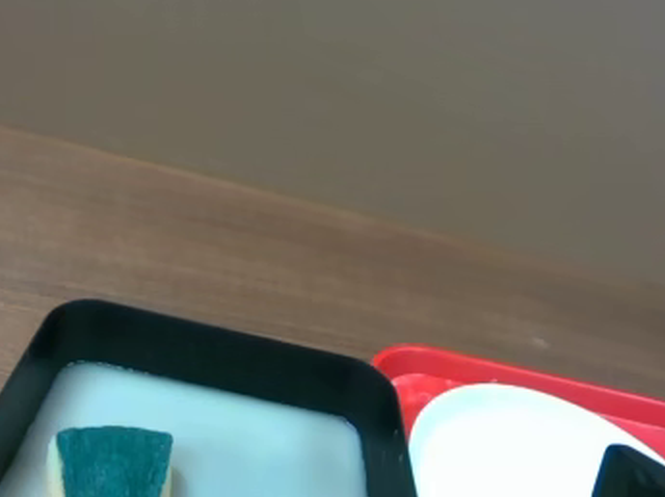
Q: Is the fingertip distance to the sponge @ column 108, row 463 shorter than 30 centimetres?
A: Yes
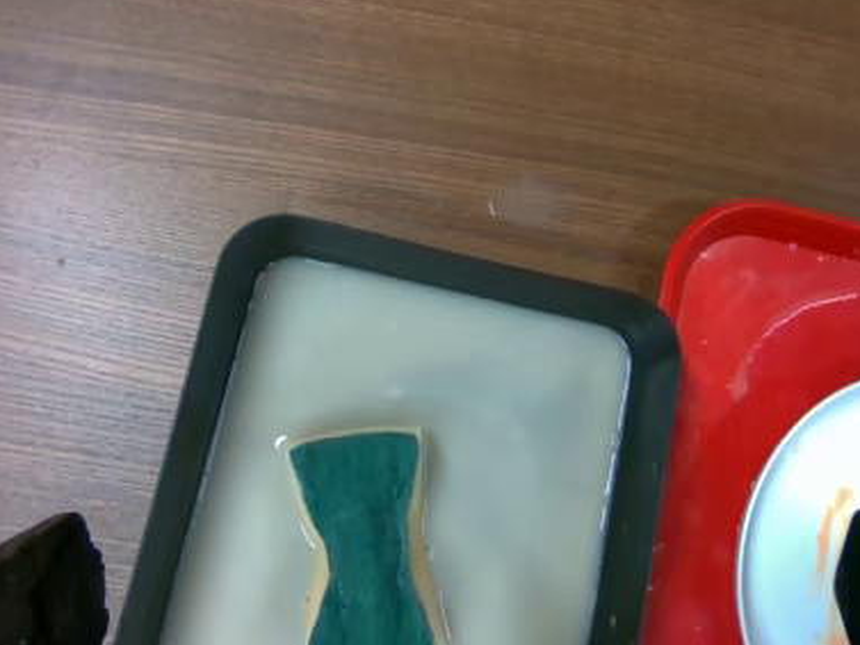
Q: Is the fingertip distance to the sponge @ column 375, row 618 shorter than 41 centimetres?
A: Yes
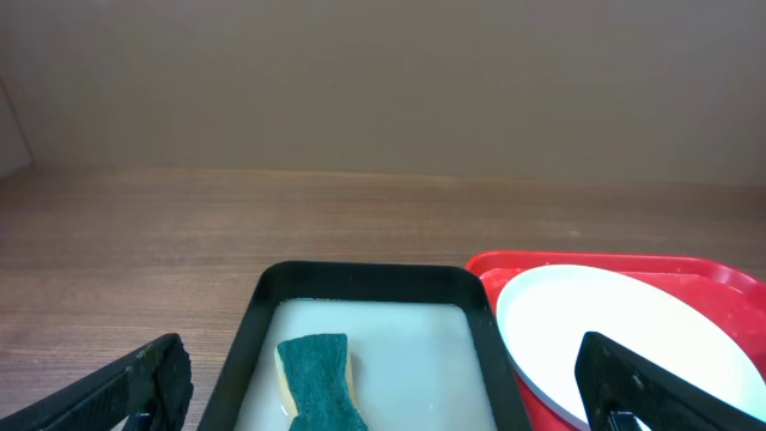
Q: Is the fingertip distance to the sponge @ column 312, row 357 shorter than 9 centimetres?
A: No
